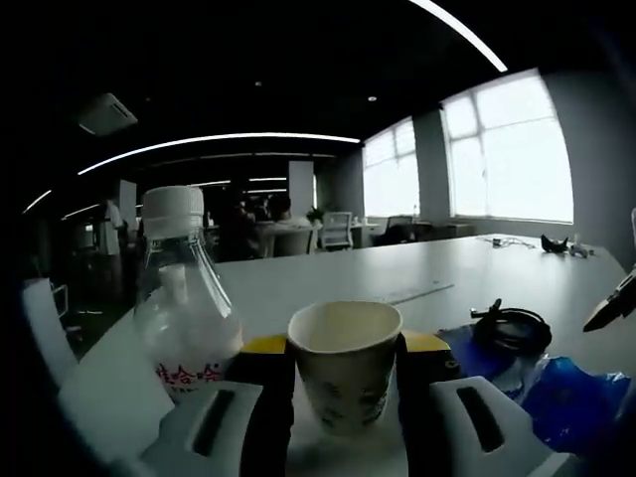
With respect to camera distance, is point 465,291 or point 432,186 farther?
point 432,186

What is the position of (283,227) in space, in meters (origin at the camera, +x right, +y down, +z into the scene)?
(-0.453, -0.144, 1.686)

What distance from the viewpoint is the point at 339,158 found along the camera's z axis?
5473mm

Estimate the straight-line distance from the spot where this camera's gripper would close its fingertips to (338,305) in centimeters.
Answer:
1.8

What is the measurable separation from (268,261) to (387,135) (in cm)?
385.7

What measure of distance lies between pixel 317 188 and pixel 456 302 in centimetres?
580.8

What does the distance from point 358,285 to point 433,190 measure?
284.6 cm

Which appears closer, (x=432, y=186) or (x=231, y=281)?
(x=231, y=281)

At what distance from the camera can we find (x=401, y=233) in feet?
8.715

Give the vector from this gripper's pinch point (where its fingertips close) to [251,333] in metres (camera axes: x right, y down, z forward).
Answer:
(-0.124, 0.079, 0.144)

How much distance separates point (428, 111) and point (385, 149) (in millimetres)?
1321

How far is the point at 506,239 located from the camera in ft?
3.554

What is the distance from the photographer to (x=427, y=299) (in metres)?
0.368

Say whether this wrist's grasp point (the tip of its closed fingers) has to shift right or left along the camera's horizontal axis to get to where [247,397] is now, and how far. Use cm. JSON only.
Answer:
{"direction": "left", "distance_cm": 2.8}

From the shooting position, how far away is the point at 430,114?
8.419ft

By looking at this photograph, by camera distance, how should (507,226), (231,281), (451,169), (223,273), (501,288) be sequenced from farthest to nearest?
(451,169)
(507,226)
(223,273)
(231,281)
(501,288)

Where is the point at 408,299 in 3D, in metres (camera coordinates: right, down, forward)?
(0.133, 0.104, 0.375)

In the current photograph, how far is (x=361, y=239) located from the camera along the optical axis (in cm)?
331.3

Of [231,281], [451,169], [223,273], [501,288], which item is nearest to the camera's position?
[501,288]

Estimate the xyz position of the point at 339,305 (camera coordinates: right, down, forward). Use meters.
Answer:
(0.000, 0.041, 0.139)

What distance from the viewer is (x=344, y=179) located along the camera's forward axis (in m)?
5.312

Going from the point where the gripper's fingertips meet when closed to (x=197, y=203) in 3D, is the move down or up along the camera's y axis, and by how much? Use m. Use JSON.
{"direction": "up", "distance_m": 0.068}

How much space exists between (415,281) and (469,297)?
0.150 metres

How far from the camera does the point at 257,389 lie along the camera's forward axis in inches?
2.30

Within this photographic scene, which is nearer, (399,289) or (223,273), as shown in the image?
(399,289)

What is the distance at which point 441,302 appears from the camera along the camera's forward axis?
13.58 inches

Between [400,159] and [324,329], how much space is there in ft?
12.593
